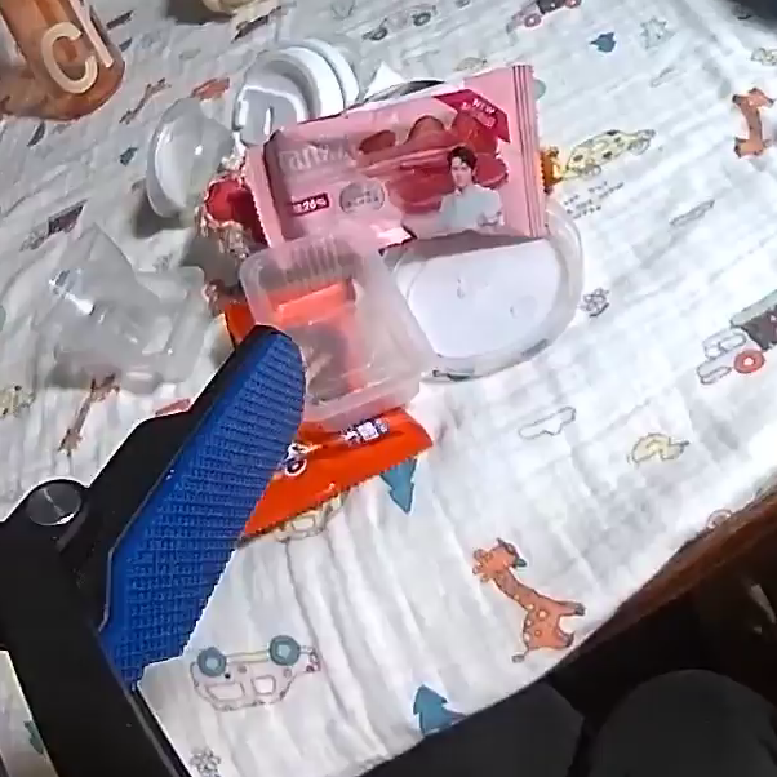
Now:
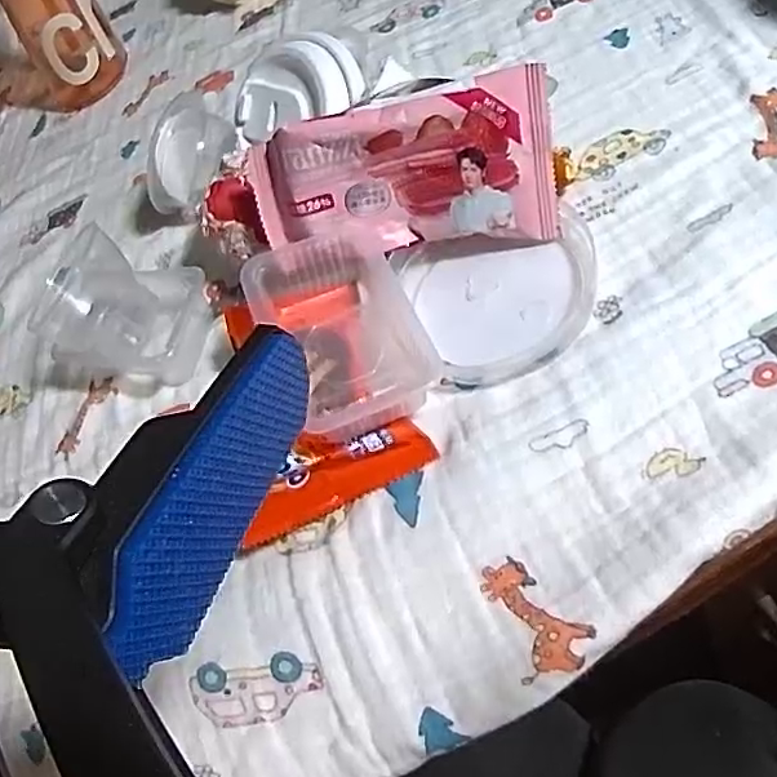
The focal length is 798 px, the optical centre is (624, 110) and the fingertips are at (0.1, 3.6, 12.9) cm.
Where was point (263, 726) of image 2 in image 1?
[262, 708]
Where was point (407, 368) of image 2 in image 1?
[400, 361]
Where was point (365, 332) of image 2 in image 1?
[360, 327]
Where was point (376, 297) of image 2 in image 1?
[370, 293]
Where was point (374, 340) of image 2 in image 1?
[369, 334]
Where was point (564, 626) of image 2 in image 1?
[553, 605]
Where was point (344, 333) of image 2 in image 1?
[340, 329]
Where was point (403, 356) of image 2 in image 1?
[396, 350]
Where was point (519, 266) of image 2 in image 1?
[509, 263]
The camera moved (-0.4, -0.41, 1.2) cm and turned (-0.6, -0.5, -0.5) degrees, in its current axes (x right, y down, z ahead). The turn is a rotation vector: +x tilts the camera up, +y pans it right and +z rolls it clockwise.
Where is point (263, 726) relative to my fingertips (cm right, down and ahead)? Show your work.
In image 1: (262, 708)
Lens distortion: too large to triangulate
Depth: about 19.2 cm
Right of the camera: about -12.5 cm
Down from the camera: about 21.3 cm
Offset = (right, down, depth) - fingertips = (-12.5, 21.3, 19.2) - (0.1, 3.6, 12.9) = (-12.6, 17.7, 6.3) cm
Between the fingers? no
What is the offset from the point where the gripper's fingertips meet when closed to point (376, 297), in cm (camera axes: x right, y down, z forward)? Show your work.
In image 1: (370, 293)
Lens distortion: too large to triangulate
Depth: about 30.5 cm
Right of the camera: about -10.0 cm
Down from the camera: about 7.6 cm
Offset = (right, down, depth) - fingertips = (-10.0, 7.6, 30.5) - (0.1, 3.6, 12.9) = (-10.1, 4.0, 17.6) cm
Between the fingers? no
